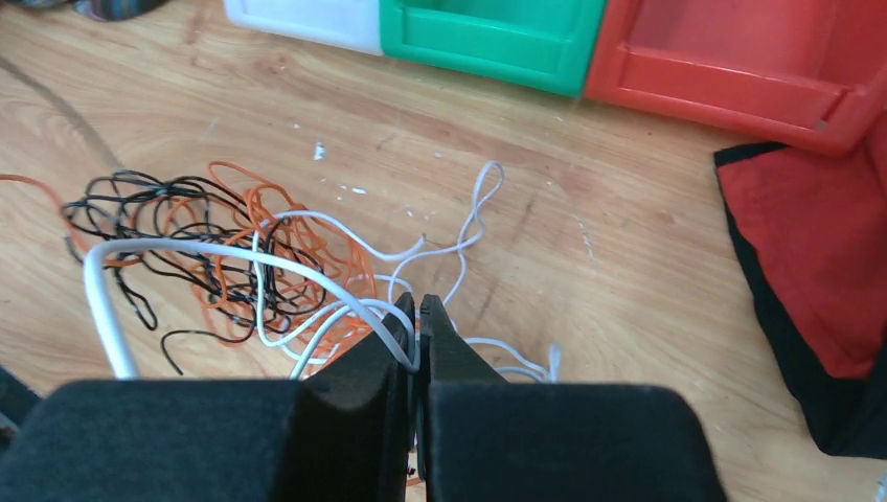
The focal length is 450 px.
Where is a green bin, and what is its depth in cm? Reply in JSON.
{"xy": [516, 41], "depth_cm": 23.4}
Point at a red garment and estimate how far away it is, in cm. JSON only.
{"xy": [804, 198], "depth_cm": 21.4}
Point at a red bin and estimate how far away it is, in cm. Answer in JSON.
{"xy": [744, 84], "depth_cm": 20.3}
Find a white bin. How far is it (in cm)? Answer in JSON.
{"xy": [337, 23], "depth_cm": 27.1}
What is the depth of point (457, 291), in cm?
25.2
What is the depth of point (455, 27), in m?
0.24
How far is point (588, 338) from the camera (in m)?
0.23
